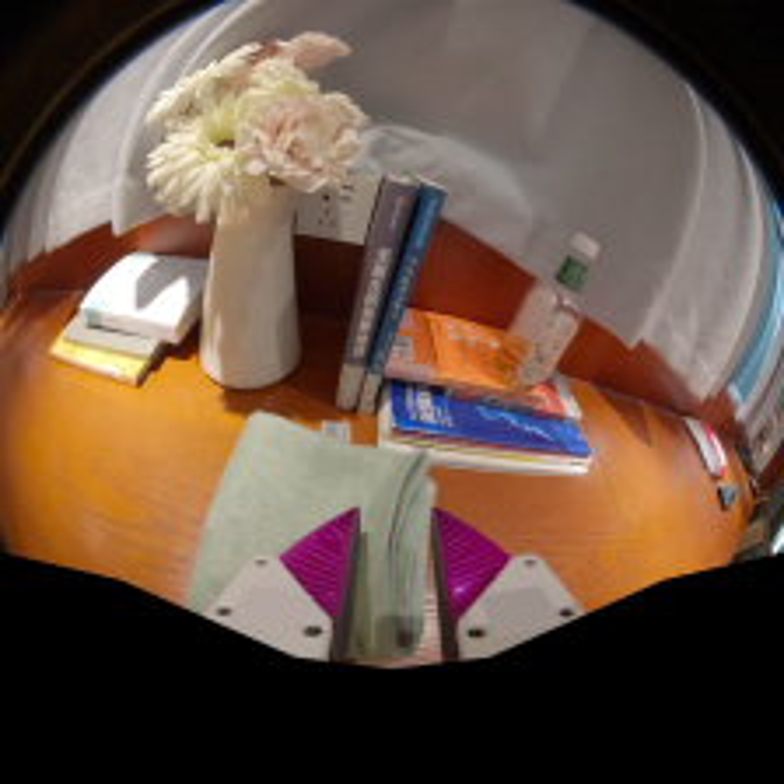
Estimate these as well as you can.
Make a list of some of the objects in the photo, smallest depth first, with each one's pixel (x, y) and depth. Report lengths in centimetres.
1. blue book: [432, 197], 18.5 cm
2. gray book: [397, 194], 18.8 cm
3. white vase: [250, 334], 28.2 cm
4. clear bottle: [547, 320], 29.9 cm
5. white power outlet: [341, 215], 30.9 cm
6. blue book: [421, 411], 33.1 cm
7. orange book: [456, 355], 38.1 cm

